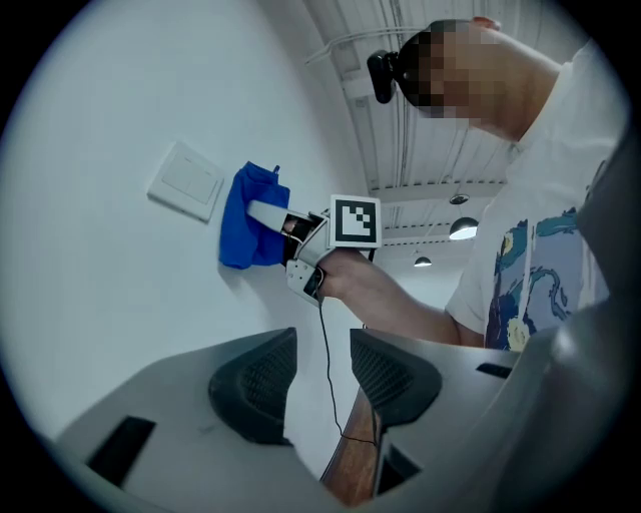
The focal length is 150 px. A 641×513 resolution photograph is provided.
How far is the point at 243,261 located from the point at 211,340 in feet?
0.389

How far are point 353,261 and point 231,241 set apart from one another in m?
0.164

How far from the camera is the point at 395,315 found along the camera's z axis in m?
0.185

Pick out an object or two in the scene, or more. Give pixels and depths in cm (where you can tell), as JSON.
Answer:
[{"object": "cloth", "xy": [245, 215], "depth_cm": 20.4}, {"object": "white plate", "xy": [187, 181]}]

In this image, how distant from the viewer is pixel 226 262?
0.186 meters

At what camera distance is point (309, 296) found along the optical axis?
19.7cm

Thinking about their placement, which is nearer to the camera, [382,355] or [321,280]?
[382,355]

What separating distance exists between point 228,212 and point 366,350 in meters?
0.223

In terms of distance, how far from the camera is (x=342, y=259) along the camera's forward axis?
18.7 centimetres

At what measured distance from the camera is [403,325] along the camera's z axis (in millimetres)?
183

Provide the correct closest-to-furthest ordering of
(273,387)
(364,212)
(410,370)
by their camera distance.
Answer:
(410,370), (273,387), (364,212)

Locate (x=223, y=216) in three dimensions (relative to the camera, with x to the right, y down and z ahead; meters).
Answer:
(-0.136, -0.057, 0.188)

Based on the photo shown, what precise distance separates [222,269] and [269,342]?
0.170 m

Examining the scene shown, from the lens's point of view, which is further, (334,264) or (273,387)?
(334,264)

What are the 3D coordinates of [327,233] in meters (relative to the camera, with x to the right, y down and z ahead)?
(0.007, -0.028, 0.179)

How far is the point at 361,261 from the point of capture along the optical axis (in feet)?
0.625

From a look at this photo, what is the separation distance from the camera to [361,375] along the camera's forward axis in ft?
0.271

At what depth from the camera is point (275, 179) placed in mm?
218
